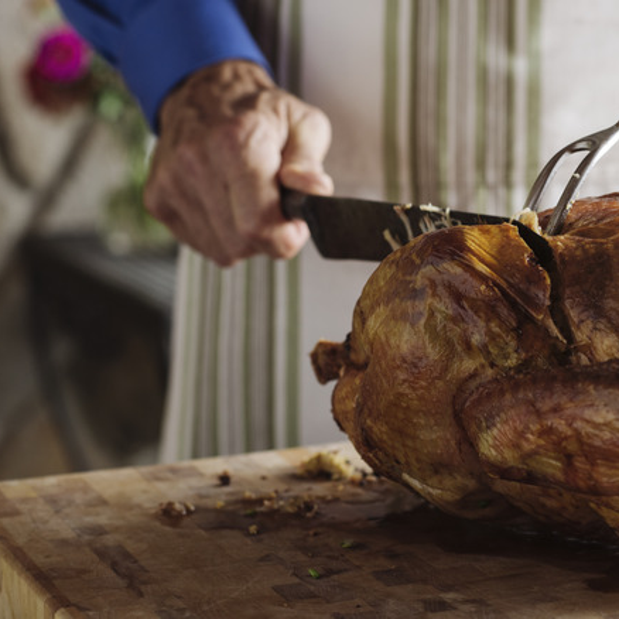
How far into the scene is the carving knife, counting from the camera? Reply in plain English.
Somewhere near 4.0ft.
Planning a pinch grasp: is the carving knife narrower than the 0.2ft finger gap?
yes
